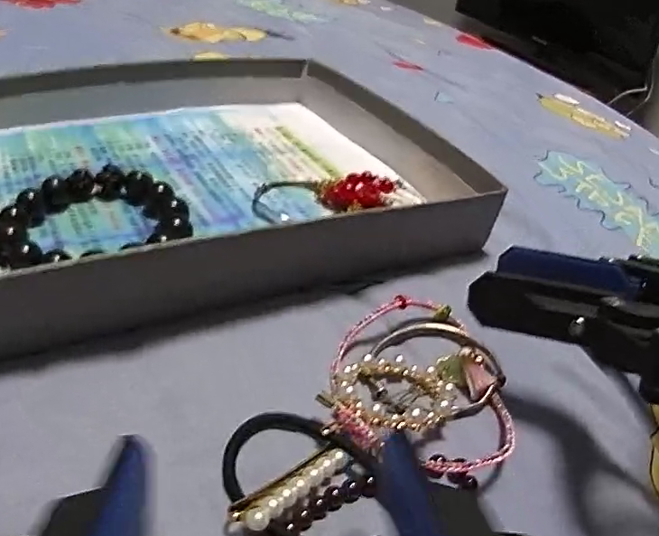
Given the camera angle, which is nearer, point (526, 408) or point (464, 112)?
point (526, 408)

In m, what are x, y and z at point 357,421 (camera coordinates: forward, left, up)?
(0.159, -0.009, -0.045)

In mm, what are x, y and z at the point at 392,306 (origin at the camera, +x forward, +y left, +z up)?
(218, -25, -15)

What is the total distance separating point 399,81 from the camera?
530 mm

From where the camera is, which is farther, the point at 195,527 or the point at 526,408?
the point at 526,408

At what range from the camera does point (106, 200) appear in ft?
0.80

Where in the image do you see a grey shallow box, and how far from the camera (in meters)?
(122, 304), 0.171 meters

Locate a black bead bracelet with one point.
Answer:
[94,217]

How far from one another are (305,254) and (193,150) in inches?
5.19

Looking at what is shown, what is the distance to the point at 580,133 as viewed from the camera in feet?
1.87

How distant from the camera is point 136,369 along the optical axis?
0.17 m

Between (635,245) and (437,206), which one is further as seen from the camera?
(635,245)

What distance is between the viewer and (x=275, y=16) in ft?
2.30

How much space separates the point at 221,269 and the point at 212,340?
0.02 m

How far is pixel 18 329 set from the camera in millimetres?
153

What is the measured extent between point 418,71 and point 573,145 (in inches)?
7.47

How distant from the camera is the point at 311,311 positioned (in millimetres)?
210

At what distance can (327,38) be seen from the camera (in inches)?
25.07

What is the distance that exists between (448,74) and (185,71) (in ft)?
1.25
